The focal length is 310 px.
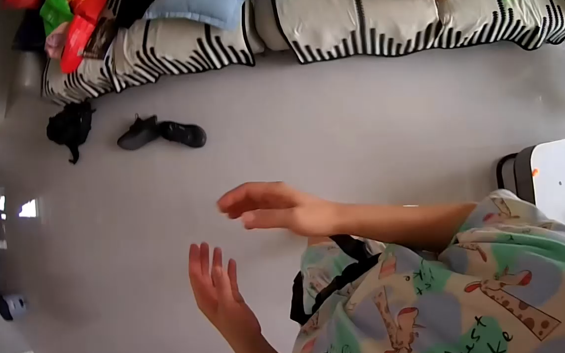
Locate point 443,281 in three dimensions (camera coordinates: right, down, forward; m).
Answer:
(0.143, 0.099, 0.238)

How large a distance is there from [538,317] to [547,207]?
48.35 inches

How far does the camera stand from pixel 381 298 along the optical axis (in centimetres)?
26.9

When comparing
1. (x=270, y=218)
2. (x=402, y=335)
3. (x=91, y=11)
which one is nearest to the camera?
(x=402, y=335)

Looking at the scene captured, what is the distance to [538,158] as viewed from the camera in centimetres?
88.2

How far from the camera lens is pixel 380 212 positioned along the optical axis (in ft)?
1.17

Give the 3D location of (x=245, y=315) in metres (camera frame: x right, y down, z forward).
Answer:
(-0.056, 0.189, 0.386)

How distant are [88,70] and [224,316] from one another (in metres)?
1.58

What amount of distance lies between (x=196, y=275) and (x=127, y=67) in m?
1.33

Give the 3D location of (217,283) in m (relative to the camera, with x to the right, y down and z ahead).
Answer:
(-0.091, 0.143, 0.387)

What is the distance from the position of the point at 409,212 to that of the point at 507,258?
0.17 m

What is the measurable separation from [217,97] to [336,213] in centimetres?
138.2

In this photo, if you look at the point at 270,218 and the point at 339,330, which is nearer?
the point at 339,330

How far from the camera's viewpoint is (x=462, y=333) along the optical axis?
6.89 inches

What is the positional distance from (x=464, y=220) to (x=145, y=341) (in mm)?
2417

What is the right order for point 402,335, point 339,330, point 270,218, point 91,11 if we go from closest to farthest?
point 402,335
point 339,330
point 270,218
point 91,11

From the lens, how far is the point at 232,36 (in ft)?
3.95

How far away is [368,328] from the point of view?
0.25 meters

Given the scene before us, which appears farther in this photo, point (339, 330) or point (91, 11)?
point (91, 11)

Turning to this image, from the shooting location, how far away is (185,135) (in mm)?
1558

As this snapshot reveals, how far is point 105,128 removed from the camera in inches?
68.54

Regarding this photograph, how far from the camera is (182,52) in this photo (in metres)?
1.29
